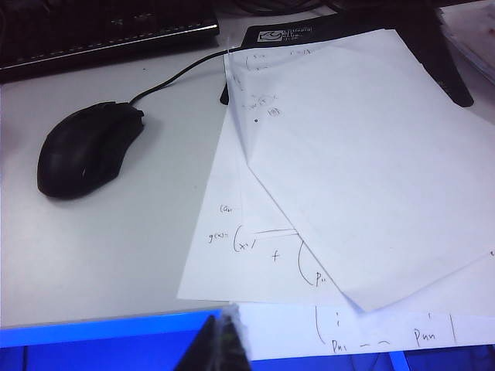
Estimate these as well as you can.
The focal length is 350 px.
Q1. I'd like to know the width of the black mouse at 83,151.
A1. Approximately 2.5 inches.

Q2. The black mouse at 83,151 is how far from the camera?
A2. Approximately 11.1 inches.

